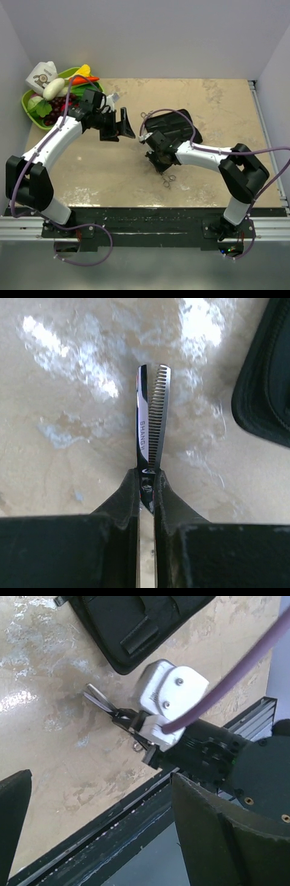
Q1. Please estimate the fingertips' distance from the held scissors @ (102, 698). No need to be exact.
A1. The fingertips are 8 inches from the held scissors @ (102, 698).

